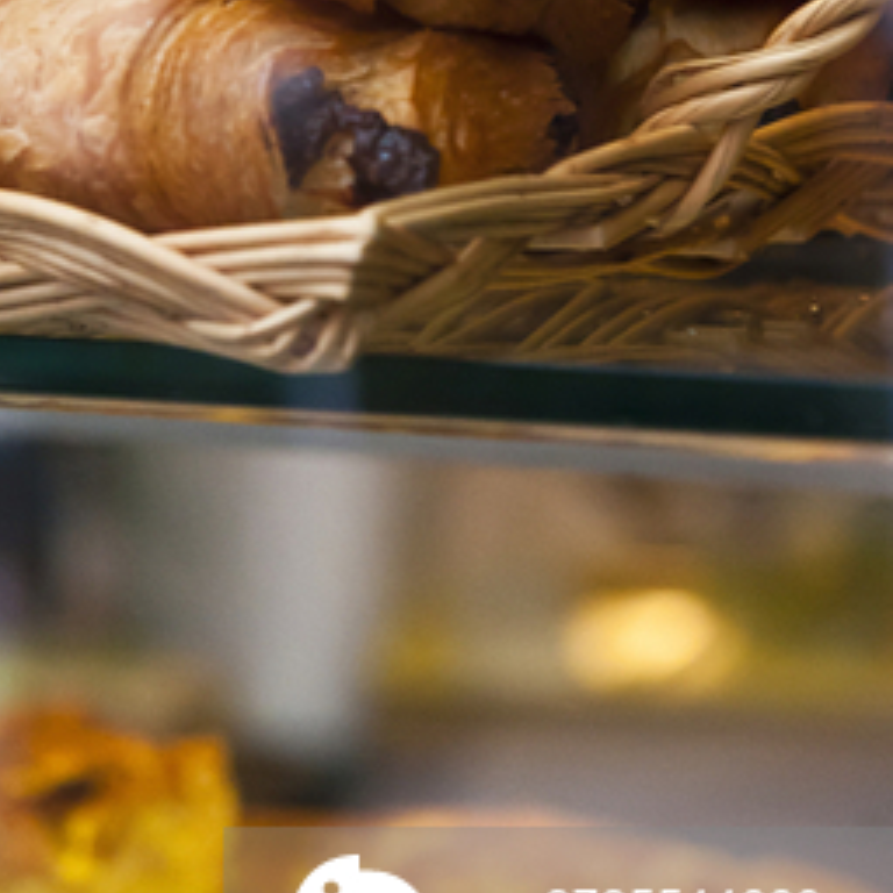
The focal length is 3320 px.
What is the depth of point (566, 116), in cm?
50.8
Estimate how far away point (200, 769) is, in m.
0.69
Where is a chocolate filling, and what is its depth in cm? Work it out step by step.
Location: (354, 127)
Edges: (270, 99), (434, 183)
Apparent size = √((434 − 270)² + (183 − 99)²) = 184 px
Physical size ≈ 2.7 cm
Depth = focal length × physical size / apparent size = 3320 × 2.7 / 184 = 48.7 cm
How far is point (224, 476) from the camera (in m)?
0.80
